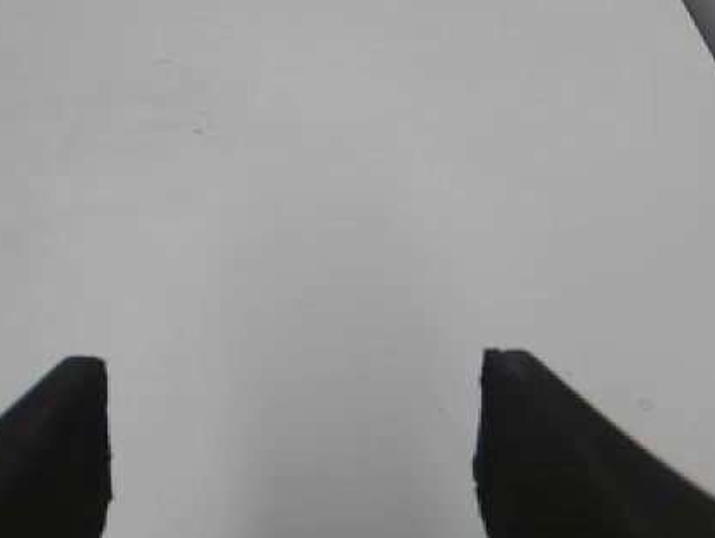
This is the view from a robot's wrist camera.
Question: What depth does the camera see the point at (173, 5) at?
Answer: 53.3 centimetres

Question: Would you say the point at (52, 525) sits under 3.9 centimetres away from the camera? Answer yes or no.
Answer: no

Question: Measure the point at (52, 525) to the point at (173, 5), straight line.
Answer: 48.9 centimetres

